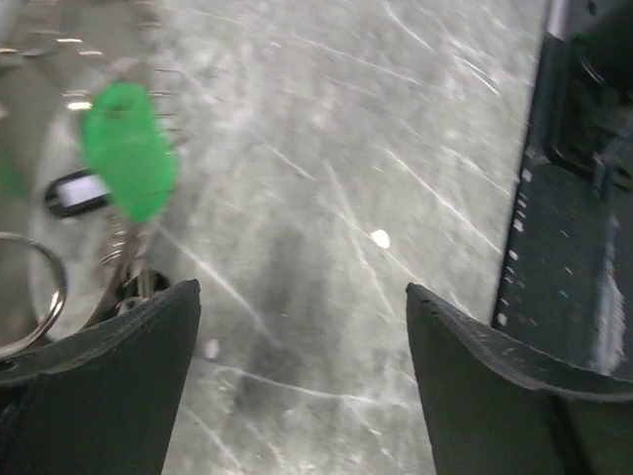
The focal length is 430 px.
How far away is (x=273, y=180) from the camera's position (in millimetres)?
238

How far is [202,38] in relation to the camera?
0.858 ft

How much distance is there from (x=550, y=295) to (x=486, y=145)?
0.335ft

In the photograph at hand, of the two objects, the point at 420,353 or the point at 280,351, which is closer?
the point at 420,353

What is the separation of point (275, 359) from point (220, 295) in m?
0.041

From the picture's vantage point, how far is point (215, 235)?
0.724 feet

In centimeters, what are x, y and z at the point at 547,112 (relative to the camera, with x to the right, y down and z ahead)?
(16.1, -8.7, 29.4)

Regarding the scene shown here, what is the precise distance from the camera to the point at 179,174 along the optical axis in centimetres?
22.8

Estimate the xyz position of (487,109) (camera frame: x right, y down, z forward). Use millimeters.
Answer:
(116, -87, 289)

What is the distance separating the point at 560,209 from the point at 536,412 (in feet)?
0.813

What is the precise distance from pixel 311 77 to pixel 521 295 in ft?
0.597

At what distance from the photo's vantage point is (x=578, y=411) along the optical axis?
0.050 metres

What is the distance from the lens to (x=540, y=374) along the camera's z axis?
7.1 centimetres

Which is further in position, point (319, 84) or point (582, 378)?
point (319, 84)

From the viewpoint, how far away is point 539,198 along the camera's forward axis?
0.270 metres

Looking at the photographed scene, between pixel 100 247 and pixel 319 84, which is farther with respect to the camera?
pixel 319 84

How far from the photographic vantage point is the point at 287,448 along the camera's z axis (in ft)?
0.633

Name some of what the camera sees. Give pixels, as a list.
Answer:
- green tag [128, 148]
